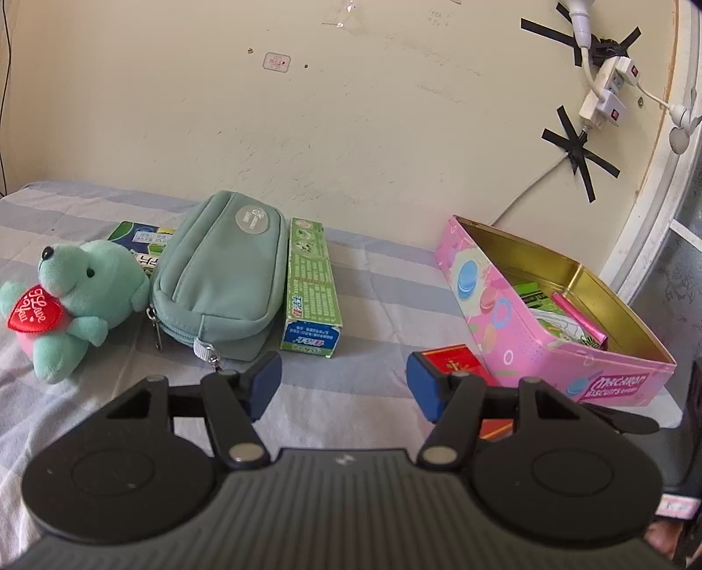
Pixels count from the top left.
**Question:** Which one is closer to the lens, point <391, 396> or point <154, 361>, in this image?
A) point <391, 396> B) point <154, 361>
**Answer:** B

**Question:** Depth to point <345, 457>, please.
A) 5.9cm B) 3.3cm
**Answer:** A

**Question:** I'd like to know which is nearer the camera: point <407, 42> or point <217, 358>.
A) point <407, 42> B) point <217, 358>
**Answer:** B

